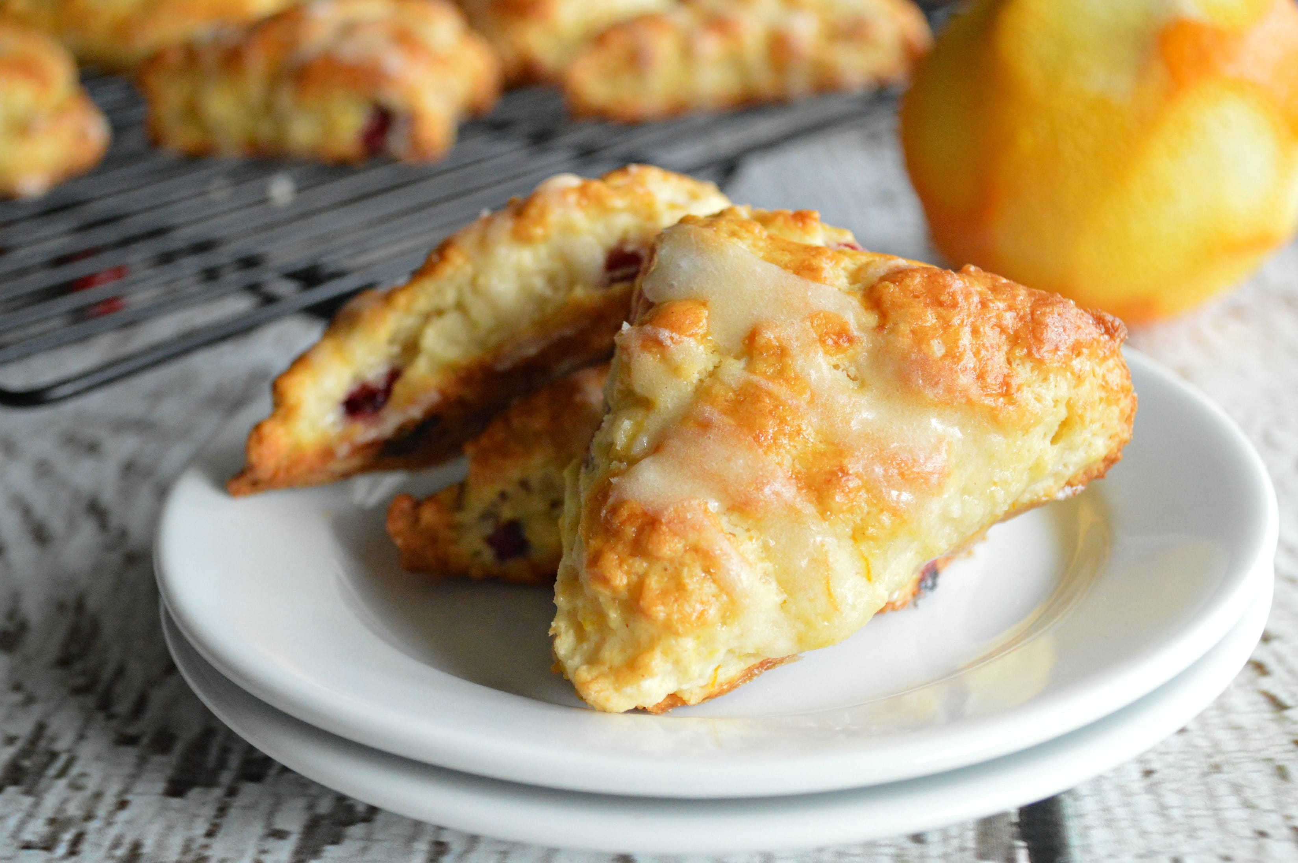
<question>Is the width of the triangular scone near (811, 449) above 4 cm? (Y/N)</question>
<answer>Y</answer>
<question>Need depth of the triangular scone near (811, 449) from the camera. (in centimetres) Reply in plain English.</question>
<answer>The camera sees the triangular scone near (811, 449) at a depth of 26.5 cm.</answer>
